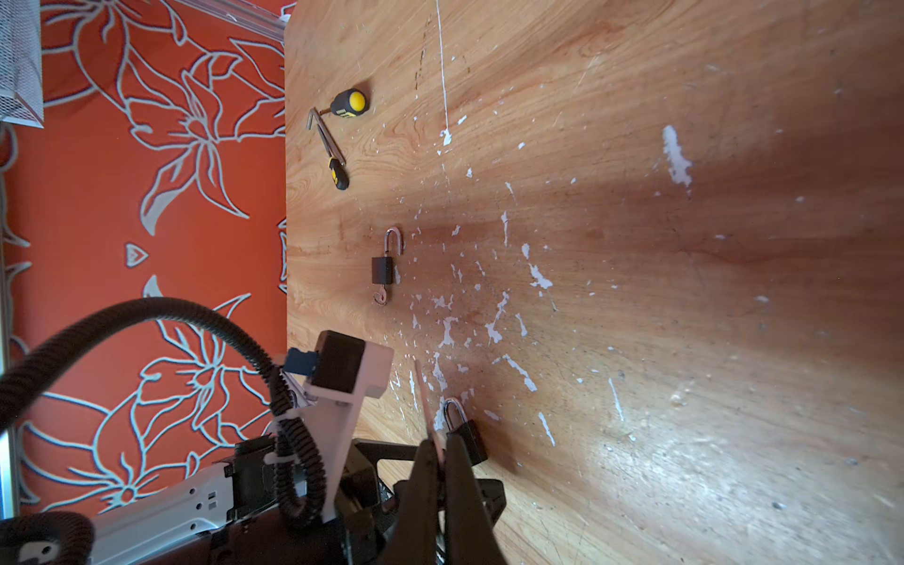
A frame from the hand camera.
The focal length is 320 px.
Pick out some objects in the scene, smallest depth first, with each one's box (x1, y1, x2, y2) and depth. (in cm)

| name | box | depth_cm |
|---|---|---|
| black padlock | [443, 398, 488, 466] | 24.4 |
| black padlock | [371, 226, 402, 306] | 34.6 |
| yellow black screwdriver | [330, 88, 369, 118] | 37.0 |
| yellow black screwdriver | [317, 124, 349, 190] | 43.4 |

